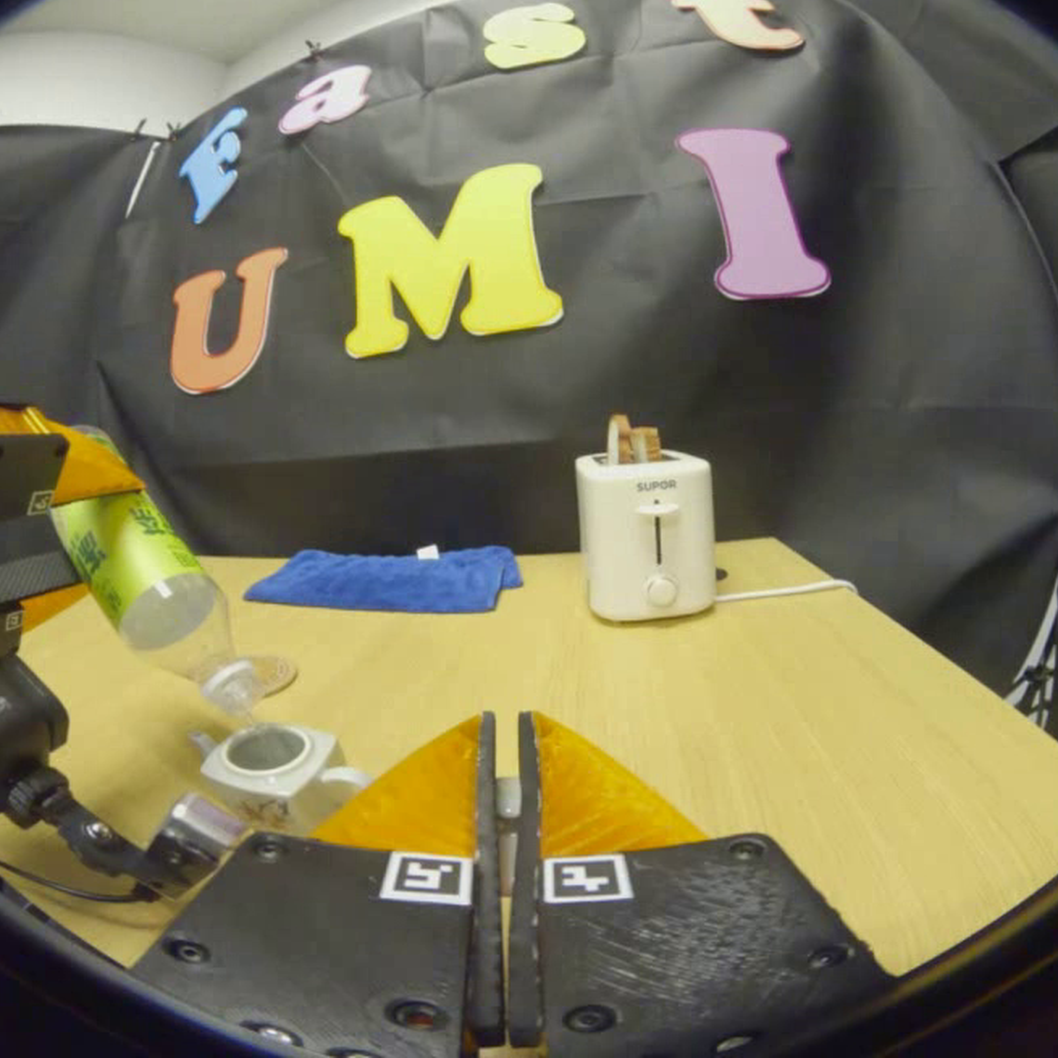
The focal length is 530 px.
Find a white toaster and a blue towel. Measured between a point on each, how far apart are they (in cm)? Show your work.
White toaster: at (643, 503), depth: about 46.5 cm
Blue towel: at (327, 579), depth: about 69.8 cm
Difference in the image plane: about 38.1 cm
Depth difference = 69.8 - 46.5 = 23.3 cm
Total distance = sqrt(difference in the image plane^2 + depth difference^2) = sqrt(38.1^2 + 23.3^2) = 44.7 cm
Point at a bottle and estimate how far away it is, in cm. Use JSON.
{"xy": [155, 591], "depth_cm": 19.2}
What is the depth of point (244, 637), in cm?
52.6
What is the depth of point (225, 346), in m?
0.915
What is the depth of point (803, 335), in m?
0.580
